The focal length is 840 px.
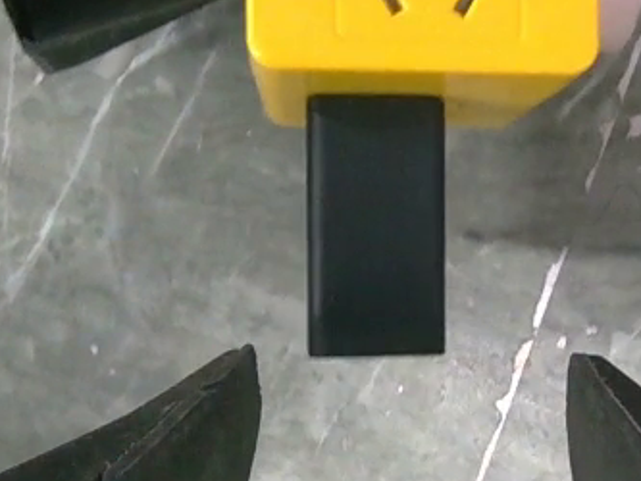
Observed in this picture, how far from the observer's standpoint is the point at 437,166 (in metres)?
0.153

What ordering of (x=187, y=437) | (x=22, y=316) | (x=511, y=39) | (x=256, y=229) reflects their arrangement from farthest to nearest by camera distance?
(x=22, y=316)
(x=256, y=229)
(x=511, y=39)
(x=187, y=437)

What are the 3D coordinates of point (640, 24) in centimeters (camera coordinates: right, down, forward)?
(7.9, -5.4, 19.9)

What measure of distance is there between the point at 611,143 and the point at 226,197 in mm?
125

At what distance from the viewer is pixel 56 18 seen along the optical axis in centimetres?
19.6

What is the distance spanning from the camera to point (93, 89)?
30.4cm

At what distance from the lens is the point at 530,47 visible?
0.138 meters

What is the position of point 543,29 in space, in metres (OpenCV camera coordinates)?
(0.038, -0.035, 0.137)

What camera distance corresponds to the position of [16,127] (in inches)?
12.87

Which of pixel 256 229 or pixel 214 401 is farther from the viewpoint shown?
pixel 256 229

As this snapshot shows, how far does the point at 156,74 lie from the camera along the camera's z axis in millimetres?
287

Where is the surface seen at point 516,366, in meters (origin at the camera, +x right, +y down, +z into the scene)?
(0.054, 0.035, 0.223)

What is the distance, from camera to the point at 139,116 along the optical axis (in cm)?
29.3

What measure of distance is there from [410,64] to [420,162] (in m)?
0.021

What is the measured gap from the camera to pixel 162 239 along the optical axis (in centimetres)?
29.1

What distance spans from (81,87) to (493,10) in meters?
0.202

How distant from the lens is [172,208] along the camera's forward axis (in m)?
0.288

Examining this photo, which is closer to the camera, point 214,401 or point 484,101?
point 214,401

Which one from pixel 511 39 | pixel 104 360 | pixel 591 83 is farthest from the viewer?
pixel 104 360

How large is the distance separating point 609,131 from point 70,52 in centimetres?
13.2

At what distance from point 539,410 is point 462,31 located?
4.77 inches

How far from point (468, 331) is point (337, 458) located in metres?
0.062
